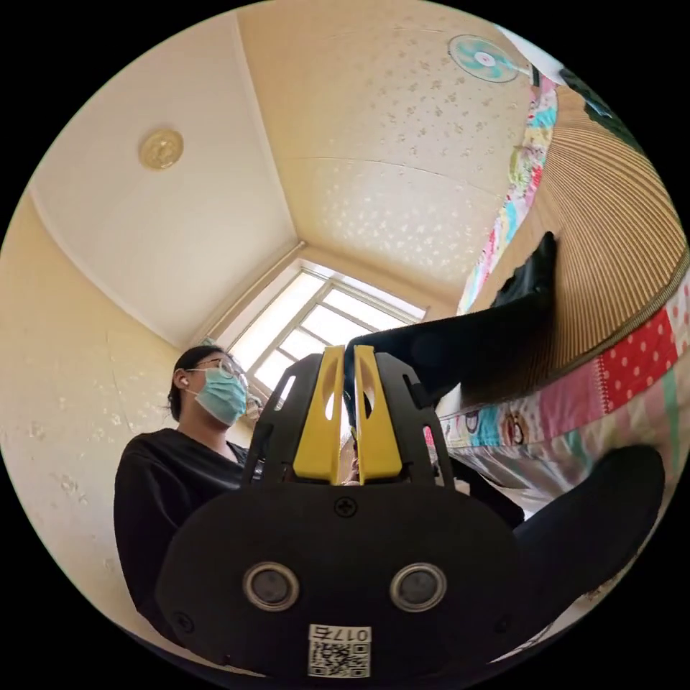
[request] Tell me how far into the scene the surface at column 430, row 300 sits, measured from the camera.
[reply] 232.7 cm, roughly.
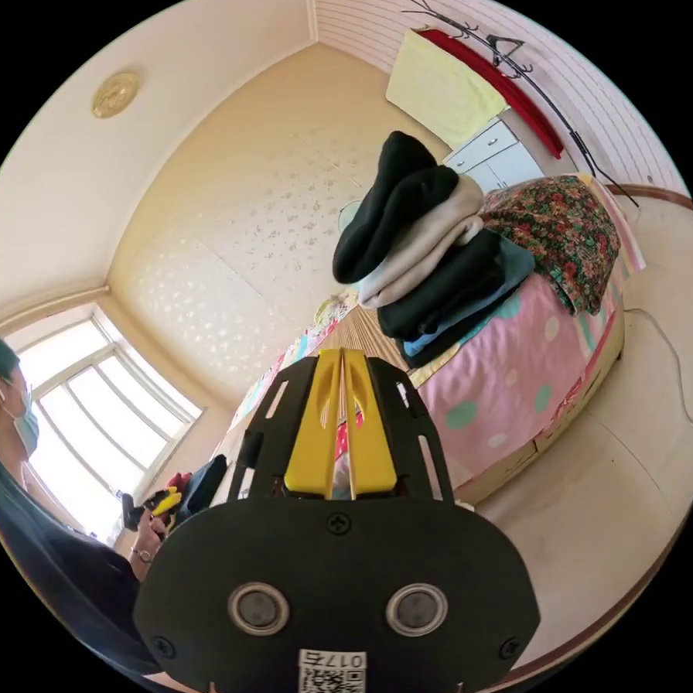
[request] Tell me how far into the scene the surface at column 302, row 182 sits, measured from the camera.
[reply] 153.4 cm, roughly.
